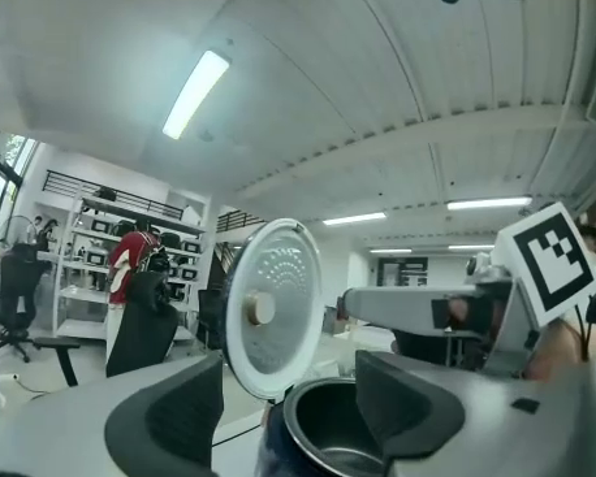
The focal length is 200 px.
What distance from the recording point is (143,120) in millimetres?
1843

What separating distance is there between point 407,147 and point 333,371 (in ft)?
7.791

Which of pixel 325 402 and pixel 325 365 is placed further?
pixel 325 365

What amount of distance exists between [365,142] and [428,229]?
3586mm

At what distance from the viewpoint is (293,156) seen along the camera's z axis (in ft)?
8.886

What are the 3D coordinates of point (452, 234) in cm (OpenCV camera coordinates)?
(415.5, -20.0, 456.5)

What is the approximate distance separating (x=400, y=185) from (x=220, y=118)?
9.030 ft

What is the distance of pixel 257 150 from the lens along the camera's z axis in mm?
2617

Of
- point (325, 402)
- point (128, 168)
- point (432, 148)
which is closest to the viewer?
point (325, 402)

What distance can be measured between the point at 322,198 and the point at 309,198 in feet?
0.847

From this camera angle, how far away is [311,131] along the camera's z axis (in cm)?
220.7

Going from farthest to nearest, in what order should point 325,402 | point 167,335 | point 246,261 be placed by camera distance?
1. point 167,335
2. point 325,402
3. point 246,261

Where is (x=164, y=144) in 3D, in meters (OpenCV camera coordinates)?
(-1.904, -1.409, 2.414)

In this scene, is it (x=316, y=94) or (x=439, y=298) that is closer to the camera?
(x=439, y=298)

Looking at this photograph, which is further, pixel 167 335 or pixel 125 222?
pixel 125 222

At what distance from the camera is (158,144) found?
240.1 cm

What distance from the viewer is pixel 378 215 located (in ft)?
10.633

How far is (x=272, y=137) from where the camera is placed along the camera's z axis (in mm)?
2354

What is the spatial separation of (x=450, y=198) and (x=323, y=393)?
3.940 meters

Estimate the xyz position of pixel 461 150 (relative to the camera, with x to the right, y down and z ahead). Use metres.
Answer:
(1.972, -1.127, 1.931)

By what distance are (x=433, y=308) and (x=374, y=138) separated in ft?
8.138

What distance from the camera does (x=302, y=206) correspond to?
430.3cm

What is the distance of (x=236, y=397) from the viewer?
60.19 inches
